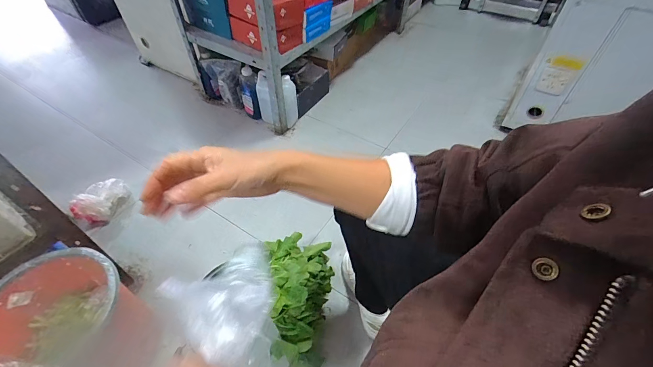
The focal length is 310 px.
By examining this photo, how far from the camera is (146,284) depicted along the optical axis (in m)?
0.875

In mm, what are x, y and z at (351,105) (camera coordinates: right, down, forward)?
(117, -369, 1453)

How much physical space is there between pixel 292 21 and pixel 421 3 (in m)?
1.270

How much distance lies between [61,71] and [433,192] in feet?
7.301

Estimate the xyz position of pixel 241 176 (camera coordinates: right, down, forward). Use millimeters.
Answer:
(-82, -7, 298)

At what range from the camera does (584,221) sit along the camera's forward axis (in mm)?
145

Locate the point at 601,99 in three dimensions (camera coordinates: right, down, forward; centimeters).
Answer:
(104.1, -32.0, 116.9)

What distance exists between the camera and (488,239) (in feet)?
0.707

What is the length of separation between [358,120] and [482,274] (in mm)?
1266

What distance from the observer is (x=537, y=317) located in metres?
0.146

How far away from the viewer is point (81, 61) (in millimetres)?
1743

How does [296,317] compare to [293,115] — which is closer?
[296,317]

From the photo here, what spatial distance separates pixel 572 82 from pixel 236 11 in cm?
120.6

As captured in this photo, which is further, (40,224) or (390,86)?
(390,86)

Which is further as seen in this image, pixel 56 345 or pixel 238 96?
pixel 238 96

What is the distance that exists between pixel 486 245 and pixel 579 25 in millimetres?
1195

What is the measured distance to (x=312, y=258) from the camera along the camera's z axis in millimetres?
780

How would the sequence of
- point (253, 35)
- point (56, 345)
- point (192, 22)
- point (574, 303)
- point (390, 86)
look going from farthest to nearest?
1. point (390, 86)
2. point (192, 22)
3. point (253, 35)
4. point (56, 345)
5. point (574, 303)

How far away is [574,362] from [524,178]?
162 mm

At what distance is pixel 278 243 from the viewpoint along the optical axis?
2.605ft

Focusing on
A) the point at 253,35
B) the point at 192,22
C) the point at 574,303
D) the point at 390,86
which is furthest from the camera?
the point at 390,86

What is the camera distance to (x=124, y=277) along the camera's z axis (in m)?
0.863

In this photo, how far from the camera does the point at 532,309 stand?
0.148 m
